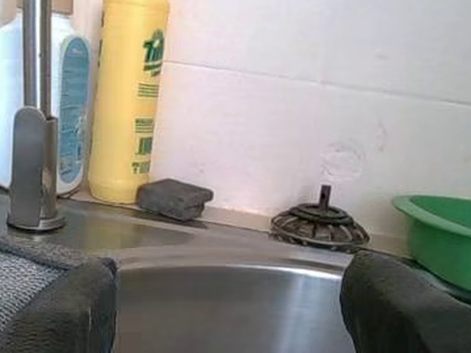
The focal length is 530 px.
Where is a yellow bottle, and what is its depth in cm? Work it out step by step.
Position in the image: (135, 15)
Endpoints: (98, 71), (159, 76)
Span in pixels = sqrt((159 - 98)**2 + (76 - 71)**2) = 61 px
True span ~ 4.6 cm
Distance = focal length * true span / span in pixels = 530 * 4.6 / 61 = 40.0 cm
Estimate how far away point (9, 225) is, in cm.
35.3
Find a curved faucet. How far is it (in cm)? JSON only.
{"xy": [33, 209], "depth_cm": 33.9}
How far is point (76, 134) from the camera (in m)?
0.423
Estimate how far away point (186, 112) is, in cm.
44.9
